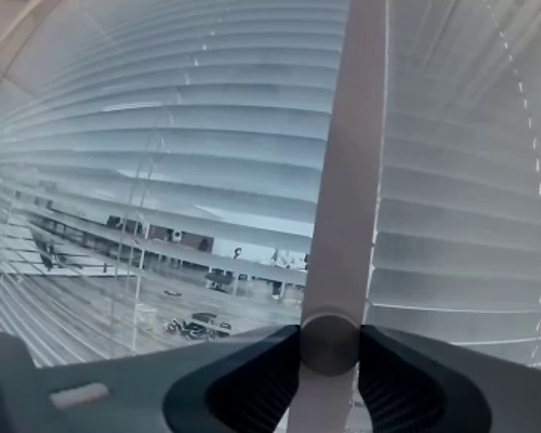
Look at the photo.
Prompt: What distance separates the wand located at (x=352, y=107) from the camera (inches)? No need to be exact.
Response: 4 in.

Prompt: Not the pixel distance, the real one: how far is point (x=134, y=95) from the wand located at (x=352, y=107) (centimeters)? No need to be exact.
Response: 23 cm.

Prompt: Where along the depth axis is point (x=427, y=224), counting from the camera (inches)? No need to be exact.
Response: 5 in.

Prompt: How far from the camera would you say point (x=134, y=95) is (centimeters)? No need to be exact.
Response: 22 cm.

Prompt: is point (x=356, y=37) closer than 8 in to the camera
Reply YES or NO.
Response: YES.

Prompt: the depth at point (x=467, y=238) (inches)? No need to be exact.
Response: 5 in.

